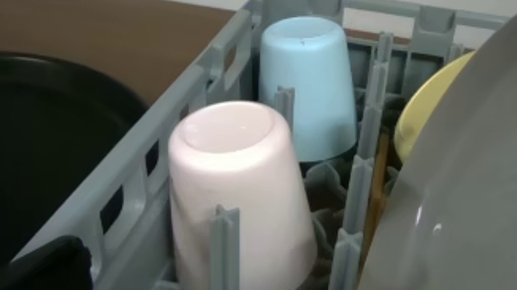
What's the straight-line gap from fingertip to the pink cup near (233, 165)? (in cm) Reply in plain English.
The distance separating the pink cup near (233, 165) from the fingertips is 14.0cm.
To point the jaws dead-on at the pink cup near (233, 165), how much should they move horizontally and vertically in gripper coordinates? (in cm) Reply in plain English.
The sideways and vertical offset from the gripper's axis to the pink cup near (233, 165) is 4.5cm to the left and 5.9cm down.
